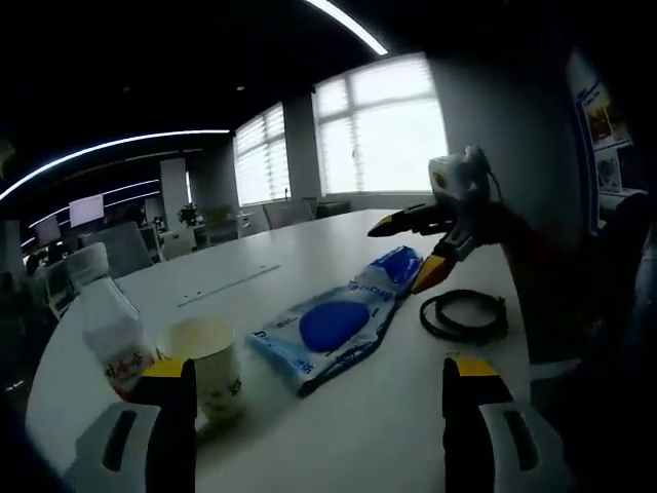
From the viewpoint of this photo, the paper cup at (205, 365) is 13.0 centimetres away.
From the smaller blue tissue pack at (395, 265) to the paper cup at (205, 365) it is 35.0 centimetres.
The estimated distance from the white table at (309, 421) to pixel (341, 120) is 305.4 centimetres.
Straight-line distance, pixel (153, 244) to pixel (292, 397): 268.0 centimetres.
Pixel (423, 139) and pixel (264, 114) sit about 287.8 centimetres from each other.
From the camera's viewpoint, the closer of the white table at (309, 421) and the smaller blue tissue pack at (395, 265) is the white table.
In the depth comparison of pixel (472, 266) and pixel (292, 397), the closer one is pixel (292, 397).
